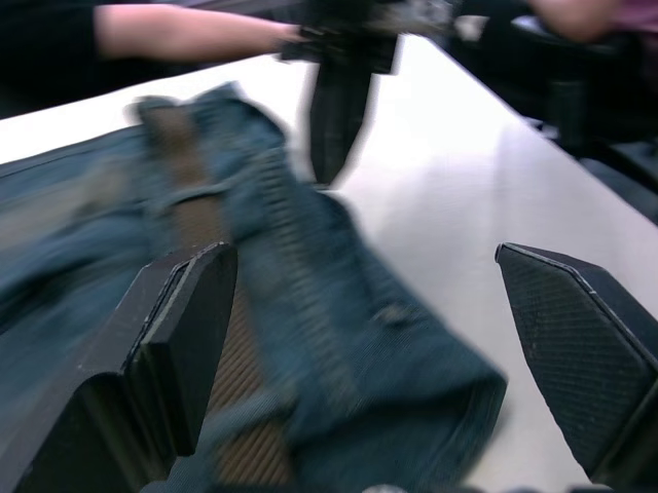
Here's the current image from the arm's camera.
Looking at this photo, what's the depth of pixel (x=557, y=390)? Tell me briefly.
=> The camera is 7.6 centimeters from pixel (x=557, y=390).
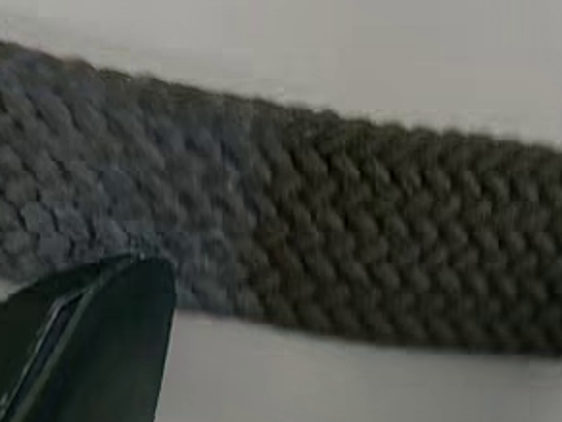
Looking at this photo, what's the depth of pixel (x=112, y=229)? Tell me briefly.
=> The camera is 10.4 centimeters from pixel (x=112, y=229).
